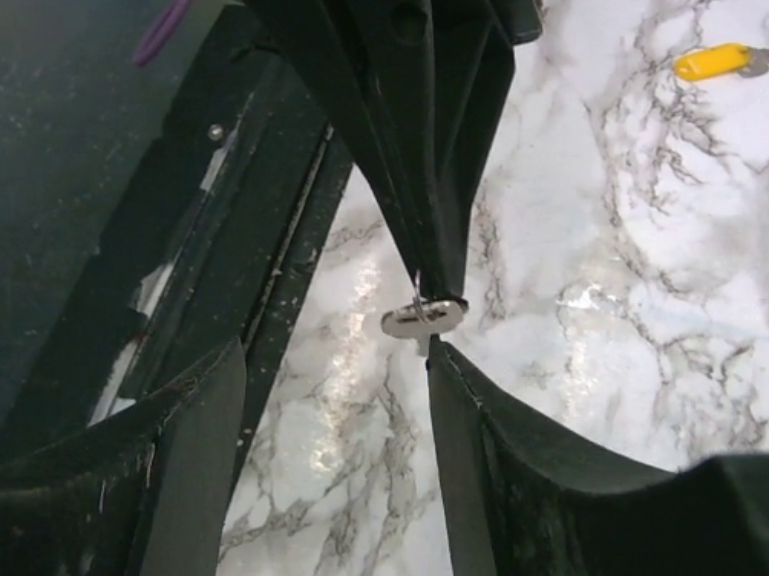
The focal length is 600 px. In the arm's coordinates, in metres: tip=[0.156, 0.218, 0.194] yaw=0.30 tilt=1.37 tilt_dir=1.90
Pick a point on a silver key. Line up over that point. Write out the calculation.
Silver key: at (762, 57)
Going straight down, the gripper lands at: (391, 485)
Offset right in the picture ≈ 0.261 m
Offset up in the picture ≈ 0.269 m
Picture right, in the arm's axes = (cos(yaw), sin(yaw)) = (cos(0.30), sin(0.30)) = (0.955, 0.296)
Picture up, in the arm's axes = (-sin(yaw), cos(yaw)) = (-0.296, 0.955)
Move = offset right · picture right + offset up · picture up = 0.261 · (0.955, 0.296) + 0.269 · (-0.296, 0.955) = (0.170, 0.334) m
Target = tip + move = (0.156, 0.218) + (0.170, 0.334) = (0.326, 0.552) m
Distance to move = √(0.170² + 0.334²) = 0.375 m
Lined up before the move (within 0.02 m)? 0.375 ≥ 0.02, so no
